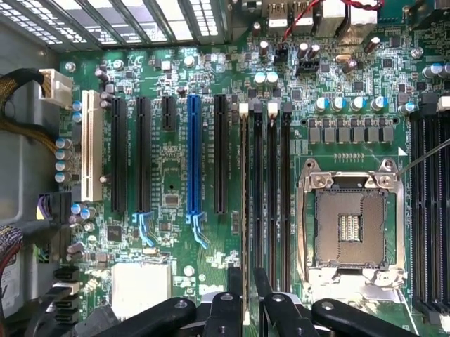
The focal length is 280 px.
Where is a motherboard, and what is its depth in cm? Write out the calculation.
Location: (247, 154)
Edges: (59, 172), (429, 172)
Apparent span = 429 - 59 = 370 px
Physical span: about 28.3 cm
Distance = focal length * physical span / apparent span = 280 * 28.3 / 370 = 21.4 cm
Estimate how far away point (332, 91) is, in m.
0.209
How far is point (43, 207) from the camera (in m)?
0.194
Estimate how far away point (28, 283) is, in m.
0.211
